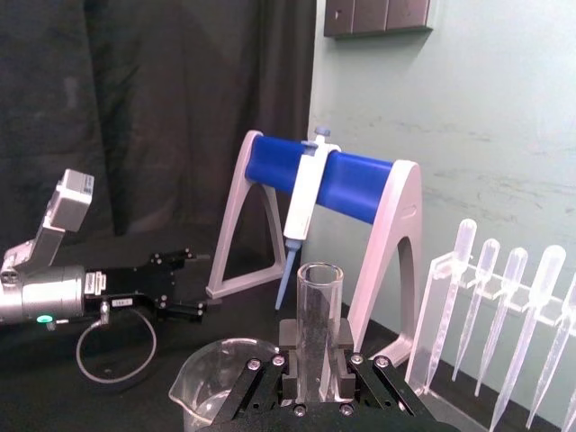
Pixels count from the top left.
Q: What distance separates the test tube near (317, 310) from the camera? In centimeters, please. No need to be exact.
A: Looks like 14 centimeters.
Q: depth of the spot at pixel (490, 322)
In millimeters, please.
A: Estimated at 729 millimeters.
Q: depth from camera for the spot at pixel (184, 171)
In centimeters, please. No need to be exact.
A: 86 centimeters or so.
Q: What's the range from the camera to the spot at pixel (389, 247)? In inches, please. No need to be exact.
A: About 14 inches.
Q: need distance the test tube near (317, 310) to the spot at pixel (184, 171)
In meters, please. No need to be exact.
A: Around 0.78 meters, point to point.
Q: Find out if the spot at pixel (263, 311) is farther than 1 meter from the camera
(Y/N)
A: N.
